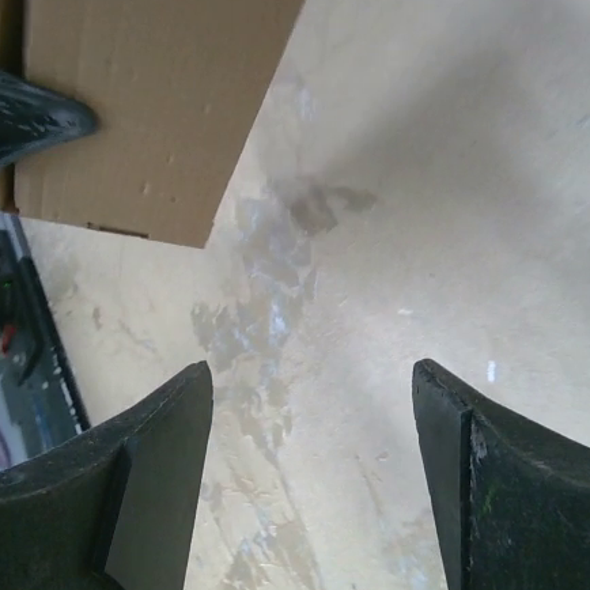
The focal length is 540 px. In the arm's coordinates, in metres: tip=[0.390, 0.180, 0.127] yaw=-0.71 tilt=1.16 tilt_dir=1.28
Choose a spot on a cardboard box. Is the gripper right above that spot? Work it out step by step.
Cardboard box: at (173, 60)
Where the gripper would land: (493, 368)
Gap right in the image ≈ -0.070 m
Gap up in the image ≈ 0.119 m
Image right, in the arm's axes = (cos(yaw), sin(yaw)) = (cos(-0.71), sin(-0.71)) = (0.758, -0.652)
Image up, in the arm's axes = (-sin(yaw), cos(yaw)) = (0.652, 0.758)
Move = gap right × image right + gap up × image up = -0.070 × (0.758, -0.652) + 0.119 × (0.652, 0.758) = (0.025, 0.136) m
Target = tip + move = (0.390, 0.180) + (0.025, 0.136) = (0.415, 0.316) m
Length of the move = √(0.025² + 0.136²) = 0.138 m
Lined up (within 0.02 m)? 0.138 ≥ 0.02, so no
